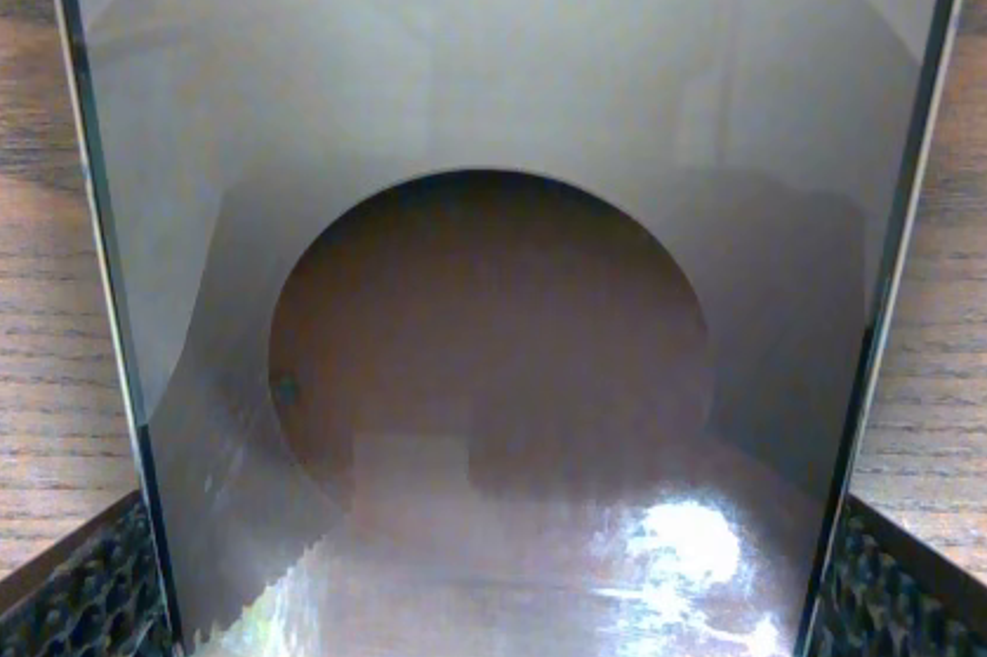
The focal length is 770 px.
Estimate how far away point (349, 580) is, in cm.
9.7
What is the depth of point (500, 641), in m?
0.098
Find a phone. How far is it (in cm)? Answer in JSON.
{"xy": [509, 85], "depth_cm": 7.3}
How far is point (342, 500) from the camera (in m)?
0.092
